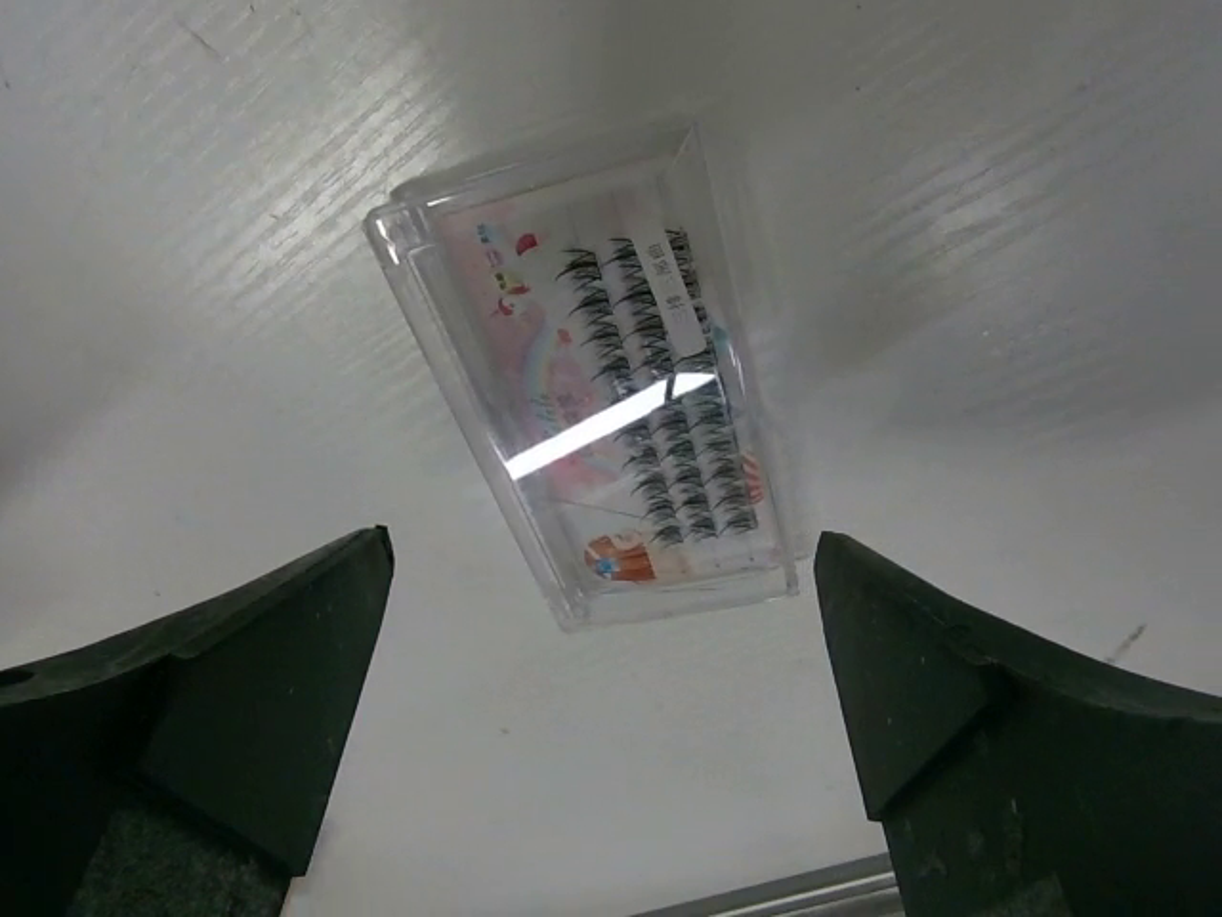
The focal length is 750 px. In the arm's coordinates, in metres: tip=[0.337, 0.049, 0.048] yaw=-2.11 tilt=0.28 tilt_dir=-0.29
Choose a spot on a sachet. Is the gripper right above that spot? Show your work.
Sachet: at (592, 392)
Spot straight below the gripper: (614, 454)
Gap right in the picture ≈ -0.004 m
Gap up in the picture ≈ 0.017 m
Picture right, in the arm's axes = (cos(yaw), sin(yaw)) = (cos(-2.11), sin(-2.11)) = (-0.513, -0.858)
Picture up, in the arm's axes = (-sin(yaw), cos(yaw)) = (0.858, -0.513)
Move = gap right * picture right + gap up * picture up = -0.004 * (-0.513, -0.858) + 0.017 * (0.858, -0.513) = (0.017, -0.005) m
Target = tip + move = (0.337, 0.049) + (0.017, -0.005) = (0.354, 0.044) m
Distance to move = sqrt(0.017^2 + (-0.005)^2) = 0.018 m
Lined up (within 0.02 m)? 0.018 < 0.02, so yes
